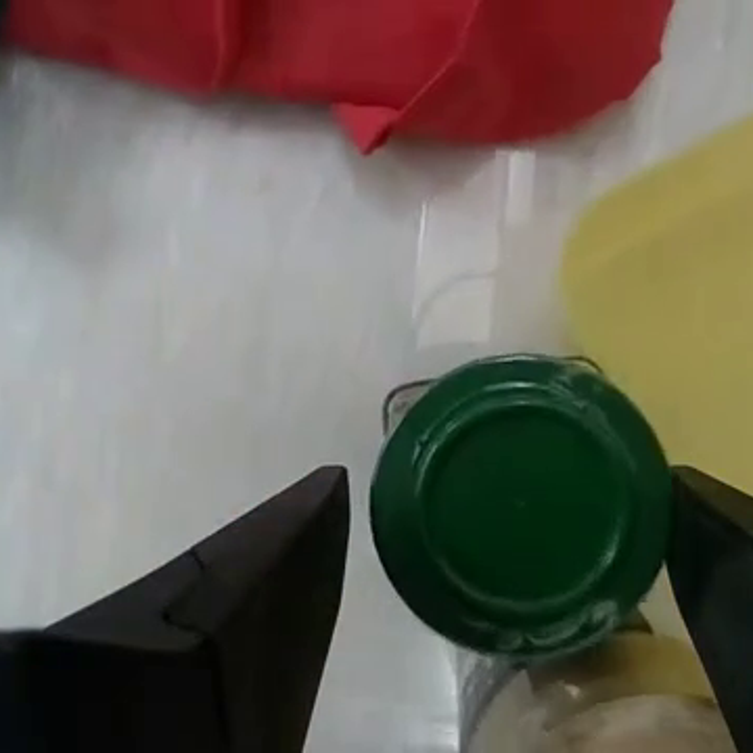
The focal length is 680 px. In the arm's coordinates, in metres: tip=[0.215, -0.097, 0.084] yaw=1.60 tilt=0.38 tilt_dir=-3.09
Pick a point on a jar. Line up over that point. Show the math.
Jar: at (521, 484)
Going straight down, the gripper lands at: (513, 501)
Gap right in the picture ≈ 0.000 m
Gap up in the picture ≈ 0.005 m
Picture right, in the arm's axes = (cos(yaw), sin(yaw)) = (cos(1.60), sin(1.60)) = (-0.029, 1.000)
Picture up, in the arm's axes = (-sin(yaw), cos(yaw)) = (-1.000, -0.029)
Move = gap right · picture right + gap up · picture up = 0.000 · (-0.029, 1.000) + 0.005 · (-1.000, -0.029) = (-0.005, 0.000) m
New position = tip + move = (0.215, -0.097) + (-0.005, 0.000) = (0.210, -0.097) m
Distance to move = √((-0.005)² + 0.000²) = 0.005 m
Already lined up (within 0.02 m)? 0.005 < 0.02, so yes
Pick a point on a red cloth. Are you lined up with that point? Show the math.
Red cloth: at (442, 70)
Going straight down, the gripper lands at: (513, 501)
Gap right in the picture ≈ -0.012 m
Gap up in the picture ≈ 0.095 m
Picture right, in the arm's axes = (cos(yaw), sin(yaw)) = (cos(1.60), sin(1.60)) = (-0.029, 1.000)
Picture up, in the arm's axes = (-sin(yaw), cos(yaw)) = (-1.000, -0.029)
Move = gap right · picture right + gap up · picture up = -0.012 · (-0.029, 1.000) + 0.095 · (-1.000, -0.029) = (-0.095, -0.015) m
New position = tip + move = (0.215, -0.097) + (-0.095, -0.015) = (0.120, -0.112) m
Distance to move = √((-0.095)² + (-0.015)²) = 0.096 m
Lined up (within 0.02 m)? 0.096 ≥ 0.02, so no
